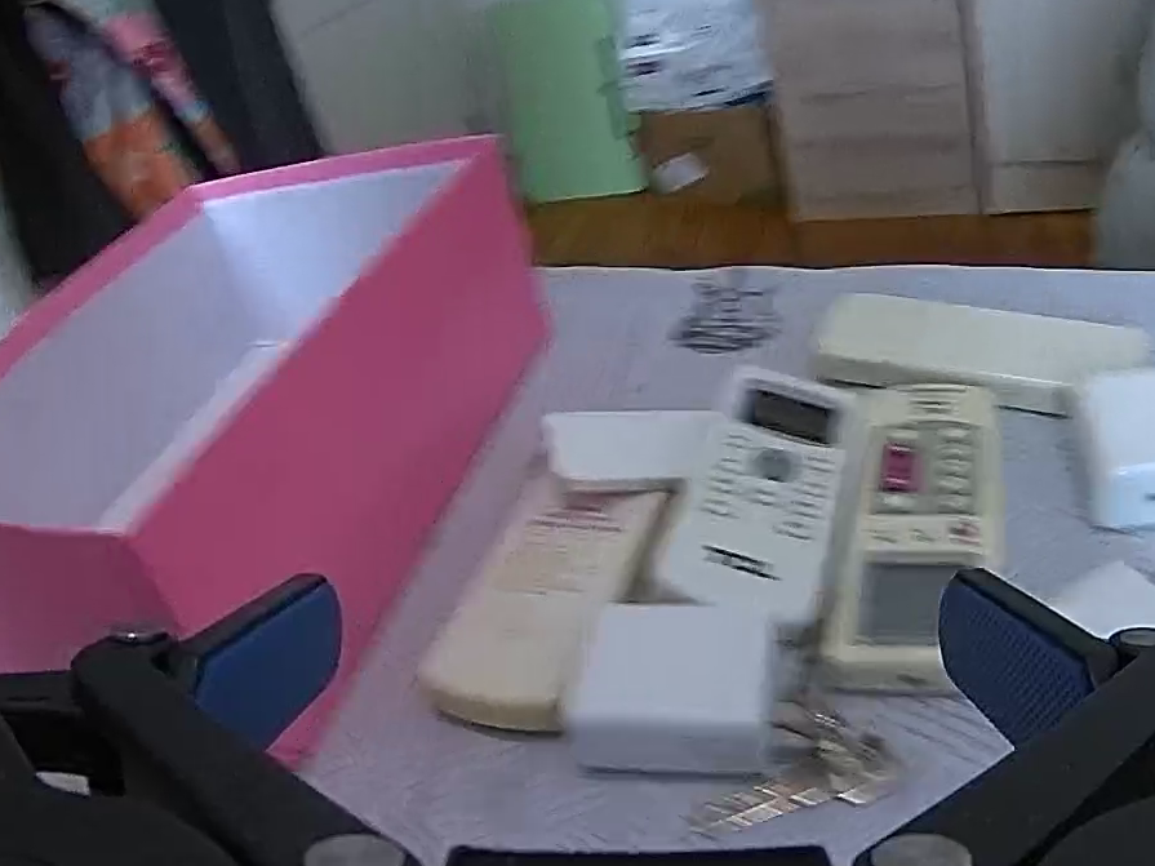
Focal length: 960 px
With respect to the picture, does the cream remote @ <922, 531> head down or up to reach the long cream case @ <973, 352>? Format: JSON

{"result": "up"}

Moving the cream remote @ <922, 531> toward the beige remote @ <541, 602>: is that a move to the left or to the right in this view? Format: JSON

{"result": "left"}

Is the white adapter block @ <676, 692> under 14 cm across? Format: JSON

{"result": true}

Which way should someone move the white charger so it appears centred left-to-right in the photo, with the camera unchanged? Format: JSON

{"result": "left"}

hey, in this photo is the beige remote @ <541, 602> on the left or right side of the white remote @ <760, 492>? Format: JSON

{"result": "left"}

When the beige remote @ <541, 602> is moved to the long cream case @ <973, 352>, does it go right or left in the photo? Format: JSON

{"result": "right"}

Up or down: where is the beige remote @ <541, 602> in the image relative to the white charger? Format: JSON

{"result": "down"}

